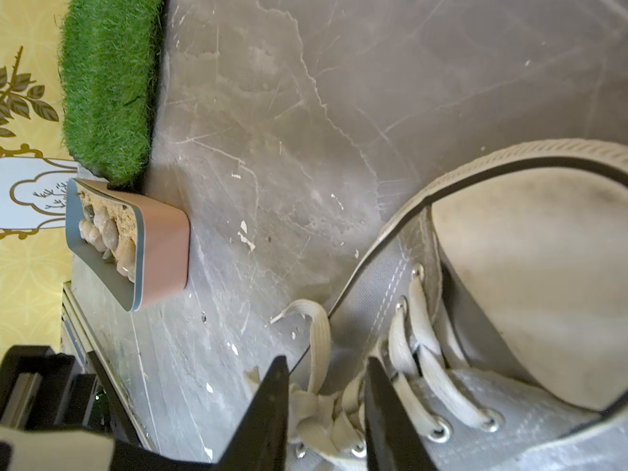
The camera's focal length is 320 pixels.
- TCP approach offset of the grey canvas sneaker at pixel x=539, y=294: 7 mm
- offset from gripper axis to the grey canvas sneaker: Right 62 mm, up 22 mm
